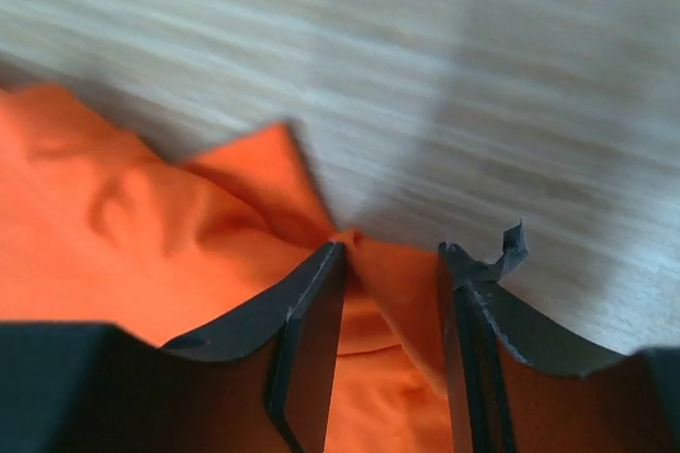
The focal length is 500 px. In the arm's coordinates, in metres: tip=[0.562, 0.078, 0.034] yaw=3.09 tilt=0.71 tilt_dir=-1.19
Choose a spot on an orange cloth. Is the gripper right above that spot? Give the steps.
Orange cloth: at (109, 234)
Spot straight below the gripper: (392, 249)
Gap right in the image ≈ -0.093 m
Gap up in the image ≈ 0.000 m
Image right, in the arm's axes = (cos(yaw), sin(yaw)) = (cos(3.09), sin(3.09)) = (-0.999, 0.052)
Image up, in the arm's axes = (-sin(yaw), cos(yaw)) = (-0.052, -0.999)
Move = gap right × image right + gap up × image up = -0.093 × (-0.999, 0.052) + 0.000 × (-0.052, -0.999) = (0.093, -0.005) m
Goal = tip + move = (0.562, 0.078) + (0.093, -0.005) = (0.655, 0.073) m
Distance to move = √(0.093² + (-0.005)²) = 0.093 m
Lined up (within 0.02 m)? 0.093 ≥ 0.02, so no
